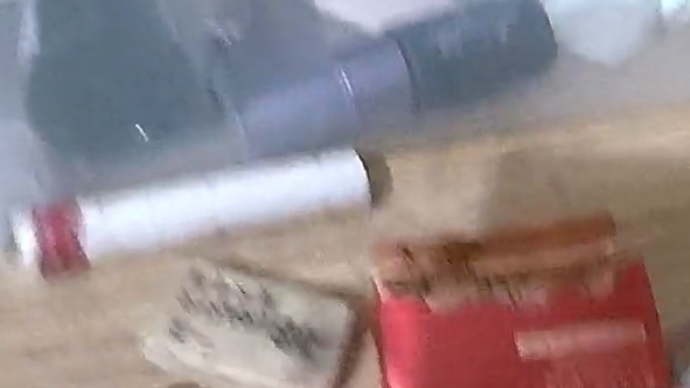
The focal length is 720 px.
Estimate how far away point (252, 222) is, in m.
0.167
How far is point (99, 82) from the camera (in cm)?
13.5
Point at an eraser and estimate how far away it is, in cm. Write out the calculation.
Pixel: (279, 335)
Endpoints: (173, 313), (348, 355)
Span in pixels = √((348 - 173)² + (355 - 313)²) = 180 px
True span ≈ 3.7 cm
Depth = focal length × true span / span in pixels = 720 × 3.7 / 180 = 14.8 cm
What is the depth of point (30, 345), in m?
0.149
